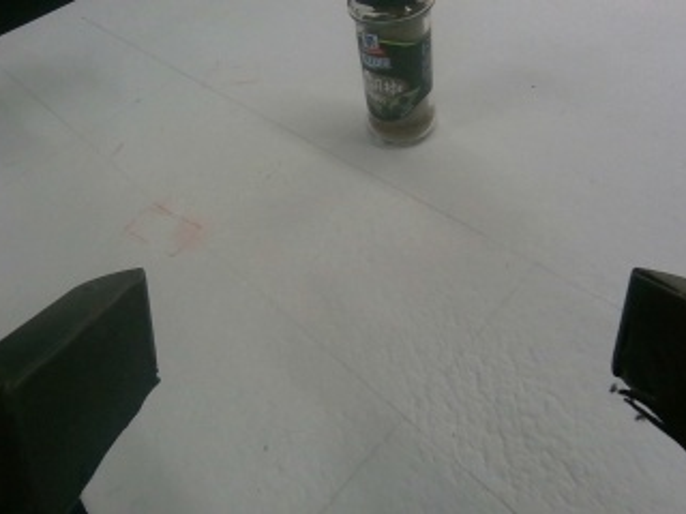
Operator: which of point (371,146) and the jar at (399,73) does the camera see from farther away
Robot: point (371,146)
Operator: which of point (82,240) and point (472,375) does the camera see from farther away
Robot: point (82,240)
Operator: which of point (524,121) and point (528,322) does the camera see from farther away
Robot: point (524,121)
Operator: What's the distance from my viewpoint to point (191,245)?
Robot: approximately 25.3 centimeters
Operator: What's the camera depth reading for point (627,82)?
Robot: approximately 27.6 centimeters
